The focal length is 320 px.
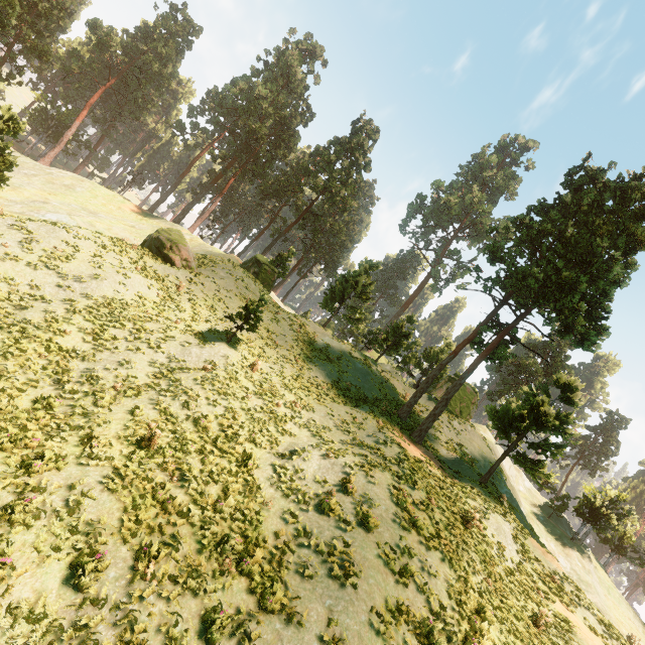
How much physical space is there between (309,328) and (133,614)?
84.8 ft

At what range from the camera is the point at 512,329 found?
23.5m

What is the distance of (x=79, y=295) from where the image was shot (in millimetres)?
17172

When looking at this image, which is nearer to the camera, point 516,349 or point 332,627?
point 332,627

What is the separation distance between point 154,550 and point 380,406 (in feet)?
59.7

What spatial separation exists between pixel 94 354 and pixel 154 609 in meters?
11.6

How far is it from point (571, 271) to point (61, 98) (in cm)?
8760

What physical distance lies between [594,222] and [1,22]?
187 feet

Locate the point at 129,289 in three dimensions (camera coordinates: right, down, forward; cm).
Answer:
(-1186, -201, 1981)

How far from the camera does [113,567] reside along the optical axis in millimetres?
7176

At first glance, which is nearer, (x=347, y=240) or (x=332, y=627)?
(x=332, y=627)

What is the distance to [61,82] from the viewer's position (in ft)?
219

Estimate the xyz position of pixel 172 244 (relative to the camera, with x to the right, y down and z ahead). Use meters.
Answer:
(-12.26, -6.40, 26.42)

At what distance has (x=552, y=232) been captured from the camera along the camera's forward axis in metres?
21.5

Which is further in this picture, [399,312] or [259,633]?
[399,312]

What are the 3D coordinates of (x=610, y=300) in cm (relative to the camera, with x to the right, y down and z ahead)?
(1883, -142, 2111)

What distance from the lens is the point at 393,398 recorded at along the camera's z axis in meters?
28.0

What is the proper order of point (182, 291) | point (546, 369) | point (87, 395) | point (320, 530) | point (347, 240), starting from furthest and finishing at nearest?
point (347, 240), point (546, 369), point (182, 291), point (87, 395), point (320, 530)

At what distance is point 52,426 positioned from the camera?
10.3 m

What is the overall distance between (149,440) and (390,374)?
27.5 m

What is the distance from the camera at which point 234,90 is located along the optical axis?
164 ft

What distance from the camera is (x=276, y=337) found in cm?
2539

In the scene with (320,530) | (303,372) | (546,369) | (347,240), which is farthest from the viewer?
(347,240)
